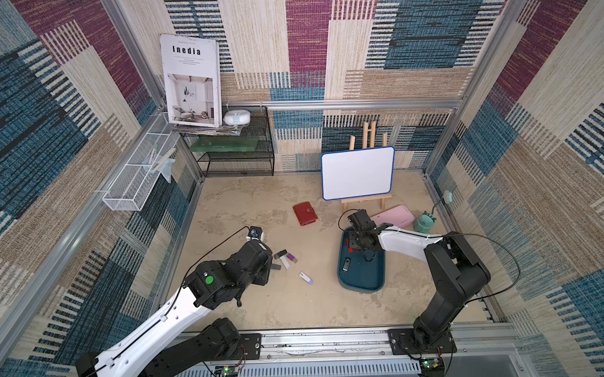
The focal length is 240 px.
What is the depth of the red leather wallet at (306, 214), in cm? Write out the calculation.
Edge pixels: (300, 202), (311, 225)
Actual span ≈ 11.9 cm
Span in the image = √((311 − 300)² + (225 − 202)²) = 25 px
Depth = focal length × actual span ÷ span in the image = 240 × 11.9 ÷ 25 = 114.2 cm
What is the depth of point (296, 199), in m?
1.130
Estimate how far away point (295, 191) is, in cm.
115.6
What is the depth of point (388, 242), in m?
0.666
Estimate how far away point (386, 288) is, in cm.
86.6
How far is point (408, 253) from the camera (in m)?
0.603
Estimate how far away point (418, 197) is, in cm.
112.8
